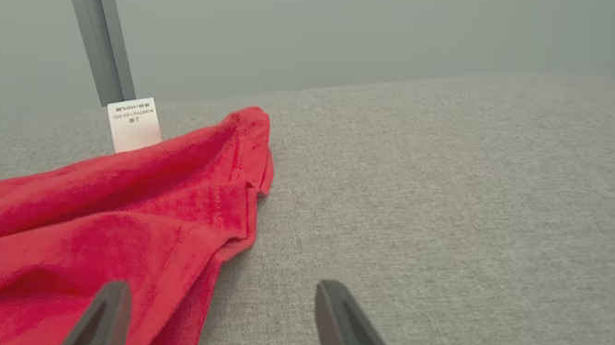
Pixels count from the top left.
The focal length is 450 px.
[INFO] farther from lens, pixel (294, 202) or pixel (84, 192): pixel (294, 202)
[INFO] Euclidean pixel (301, 316)–pixel (519, 142): 17.9 cm
[INFO] depth order pixel (52, 135) vs pixel (206, 17) - farther: pixel (206, 17)
[INFO] viewer distance to pixel (519, 142): 27.4 cm
